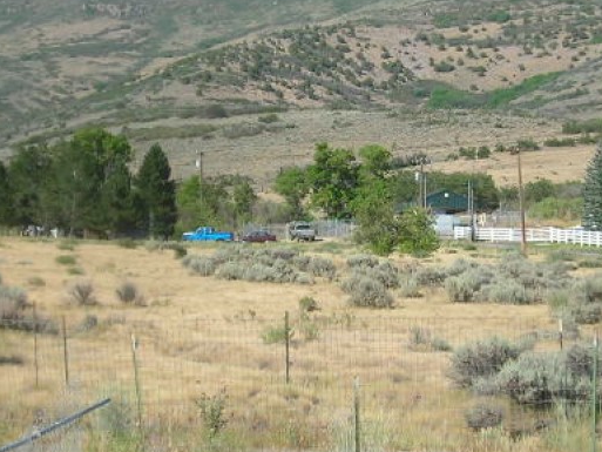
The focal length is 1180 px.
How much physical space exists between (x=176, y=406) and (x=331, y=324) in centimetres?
1276

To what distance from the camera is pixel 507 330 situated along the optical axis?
1096 inches

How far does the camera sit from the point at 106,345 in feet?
86.6

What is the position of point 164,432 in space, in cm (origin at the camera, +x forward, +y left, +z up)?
(1393, 157, -239)

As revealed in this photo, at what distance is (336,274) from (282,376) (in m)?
26.2

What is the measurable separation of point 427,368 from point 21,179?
59.6m

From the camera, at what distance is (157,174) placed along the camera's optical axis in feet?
253

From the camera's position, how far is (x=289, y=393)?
19.2 metres

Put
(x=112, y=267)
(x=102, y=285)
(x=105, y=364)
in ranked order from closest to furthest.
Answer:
(x=105, y=364) < (x=102, y=285) < (x=112, y=267)

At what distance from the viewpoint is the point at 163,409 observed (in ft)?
57.1

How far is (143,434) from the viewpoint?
12.9 metres

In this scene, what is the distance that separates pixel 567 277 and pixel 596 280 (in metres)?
4.36

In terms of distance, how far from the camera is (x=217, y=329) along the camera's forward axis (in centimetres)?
3023

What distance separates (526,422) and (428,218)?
145 ft

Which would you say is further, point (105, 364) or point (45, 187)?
point (45, 187)

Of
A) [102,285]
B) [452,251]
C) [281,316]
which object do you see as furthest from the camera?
[452,251]

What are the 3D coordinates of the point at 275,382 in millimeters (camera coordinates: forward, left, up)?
(20922, 440, -2738)

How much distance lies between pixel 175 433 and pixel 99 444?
2145 millimetres

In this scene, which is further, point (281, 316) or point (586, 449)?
point (281, 316)

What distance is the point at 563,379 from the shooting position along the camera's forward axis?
1780 cm

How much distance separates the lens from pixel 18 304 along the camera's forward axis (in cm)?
3185

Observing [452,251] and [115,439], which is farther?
[452,251]

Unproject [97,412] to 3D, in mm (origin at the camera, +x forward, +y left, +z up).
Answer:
(14209, 2380, -2198)
